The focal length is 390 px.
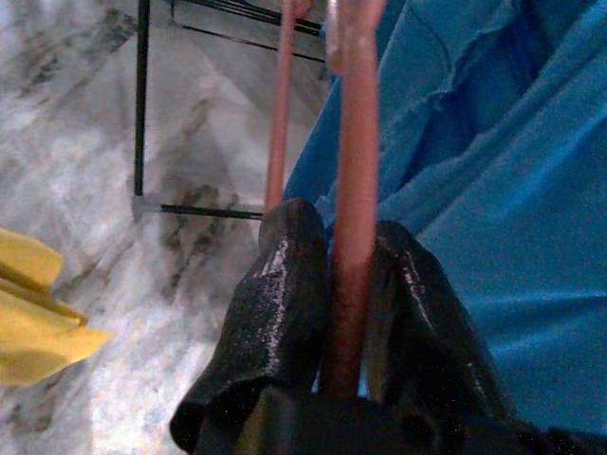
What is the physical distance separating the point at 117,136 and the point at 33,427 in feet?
1.881

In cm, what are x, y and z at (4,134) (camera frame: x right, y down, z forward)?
(-60.8, -18.0, 77.8)

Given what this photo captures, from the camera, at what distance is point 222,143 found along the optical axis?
36.54 inches

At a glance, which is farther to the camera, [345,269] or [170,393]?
[170,393]

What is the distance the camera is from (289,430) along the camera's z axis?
0.051m

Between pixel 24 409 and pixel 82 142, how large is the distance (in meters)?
0.516

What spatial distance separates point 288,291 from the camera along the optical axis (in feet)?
0.197

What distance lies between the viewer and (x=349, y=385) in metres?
0.067

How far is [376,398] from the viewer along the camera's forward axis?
66 mm

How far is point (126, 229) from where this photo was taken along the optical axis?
756mm

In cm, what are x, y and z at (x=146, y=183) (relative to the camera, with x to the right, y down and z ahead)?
(-33.7, -8.4, 81.9)

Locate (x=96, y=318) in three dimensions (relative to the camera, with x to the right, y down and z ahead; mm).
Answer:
(-360, 165, 663)

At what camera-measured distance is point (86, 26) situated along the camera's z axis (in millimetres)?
979

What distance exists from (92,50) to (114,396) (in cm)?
80.9

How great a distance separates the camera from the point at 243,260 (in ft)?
2.641

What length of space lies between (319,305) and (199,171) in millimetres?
858

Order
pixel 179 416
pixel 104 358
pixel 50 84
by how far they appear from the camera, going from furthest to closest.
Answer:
1. pixel 50 84
2. pixel 104 358
3. pixel 179 416

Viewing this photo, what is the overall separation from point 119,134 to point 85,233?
25.4 cm

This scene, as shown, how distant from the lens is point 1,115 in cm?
79.7

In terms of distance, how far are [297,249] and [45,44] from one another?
1.132 metres

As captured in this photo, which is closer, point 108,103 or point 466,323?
point 466,323

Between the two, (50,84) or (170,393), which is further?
(50,84)

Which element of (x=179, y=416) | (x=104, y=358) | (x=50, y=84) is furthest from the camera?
(x=50, y=84)
